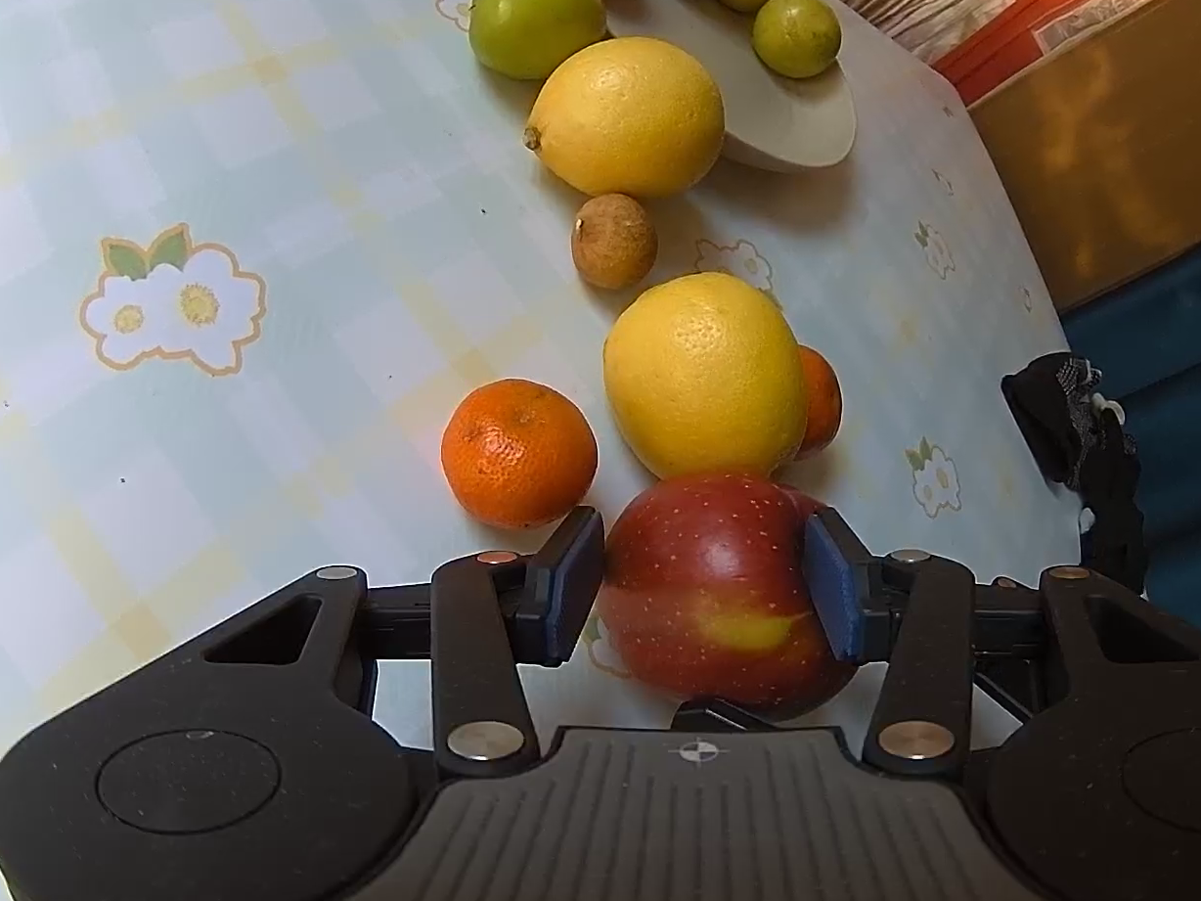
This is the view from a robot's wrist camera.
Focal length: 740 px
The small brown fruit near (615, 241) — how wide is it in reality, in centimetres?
about 2.6 centimetres

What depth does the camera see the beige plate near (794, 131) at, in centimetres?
about 35.8 centimetres

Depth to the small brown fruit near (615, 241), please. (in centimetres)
about 21.4 centimetres

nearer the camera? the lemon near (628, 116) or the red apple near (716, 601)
the red apple

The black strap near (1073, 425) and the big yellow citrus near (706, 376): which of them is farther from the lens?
the black strap

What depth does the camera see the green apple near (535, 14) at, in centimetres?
about 21.1 centimetres

